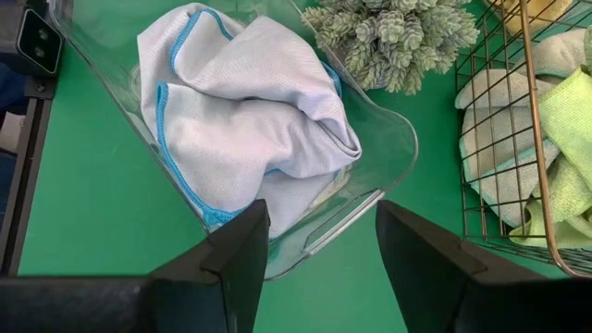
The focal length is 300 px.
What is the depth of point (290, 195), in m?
0.29
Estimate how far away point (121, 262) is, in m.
0.28
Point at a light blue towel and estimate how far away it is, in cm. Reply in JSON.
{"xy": [250, 110], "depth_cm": 26.0}
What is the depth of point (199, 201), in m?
0.21
